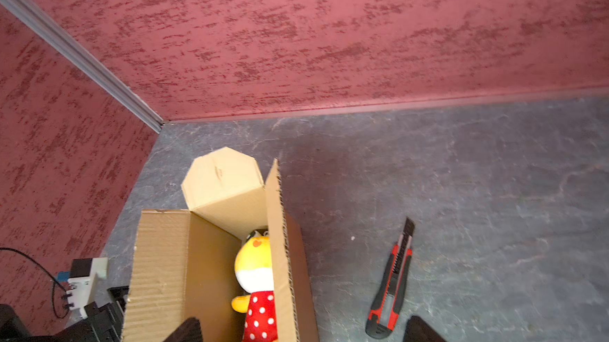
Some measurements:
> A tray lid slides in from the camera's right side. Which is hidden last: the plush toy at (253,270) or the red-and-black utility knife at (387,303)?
The plush toy.
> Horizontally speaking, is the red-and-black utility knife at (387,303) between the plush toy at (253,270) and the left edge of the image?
No.
